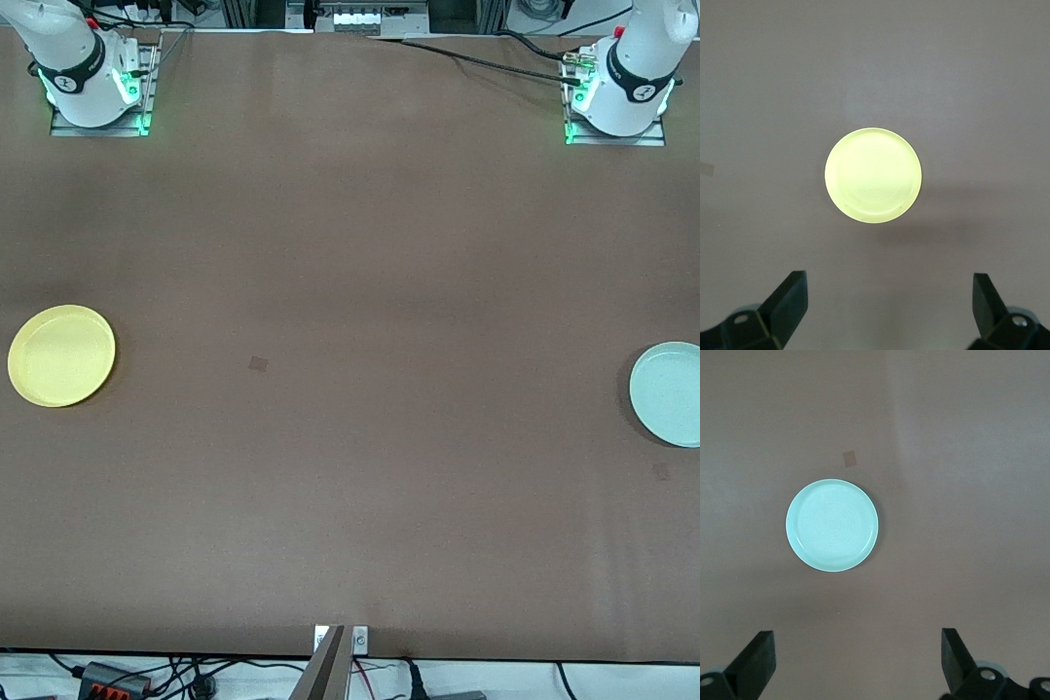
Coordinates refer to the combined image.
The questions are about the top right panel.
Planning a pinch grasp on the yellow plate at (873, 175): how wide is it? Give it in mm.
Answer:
Close to 189 mm.
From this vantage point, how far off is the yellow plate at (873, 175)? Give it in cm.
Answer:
I'd estimate 56 cm.
